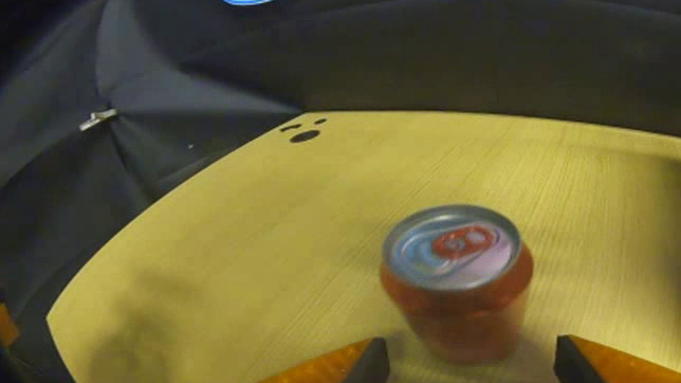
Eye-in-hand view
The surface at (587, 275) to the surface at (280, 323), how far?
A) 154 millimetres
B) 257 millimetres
B
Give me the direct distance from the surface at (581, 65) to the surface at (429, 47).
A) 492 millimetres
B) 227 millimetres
B
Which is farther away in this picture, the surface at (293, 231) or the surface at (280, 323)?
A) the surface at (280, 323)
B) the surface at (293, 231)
B
